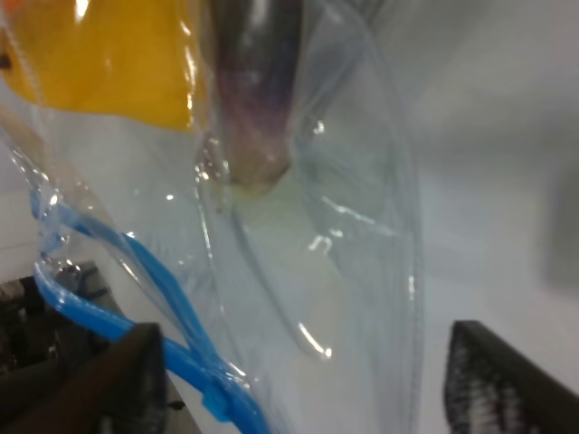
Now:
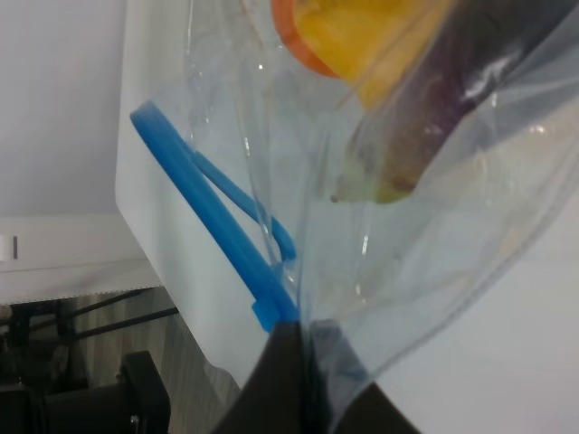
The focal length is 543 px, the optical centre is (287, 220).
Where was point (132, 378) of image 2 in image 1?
[60, 352]
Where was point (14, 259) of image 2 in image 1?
out of view
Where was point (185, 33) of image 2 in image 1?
out of view
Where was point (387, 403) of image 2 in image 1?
on the gripper
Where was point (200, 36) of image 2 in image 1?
out of view
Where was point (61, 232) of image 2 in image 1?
[22, 205]
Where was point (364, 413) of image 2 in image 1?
on the gripper
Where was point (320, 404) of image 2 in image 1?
on the gripper
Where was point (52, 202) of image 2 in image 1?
out of view
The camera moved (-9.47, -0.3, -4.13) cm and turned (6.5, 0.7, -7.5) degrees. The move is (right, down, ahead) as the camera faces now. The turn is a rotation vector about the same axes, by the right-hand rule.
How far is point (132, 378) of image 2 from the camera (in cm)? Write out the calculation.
Same point in image 1: (60, 352)
Lens distortion: small
With the camera's turn undone = (60, 352) rotated by (-6.5, -0.7, 7.5) degrees = (25, 387)
Disparity in x = 25 - 132 = -107 px
Pixels from centre = 25 - 287 = -262 px
Depth = (focal length * move right - pixels from centre * move ahead) / disparity = (543 * (-9.47) - (-262) * (-4.13)) / (-107) = (-5142.21 - 1082.06) / (-107) = -6224.27 / (-107) = 58.2 cm
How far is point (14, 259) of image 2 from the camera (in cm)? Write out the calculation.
Same point in image 1: out of view, so can't triangulate
Estimated depth ~ 139.1 cm
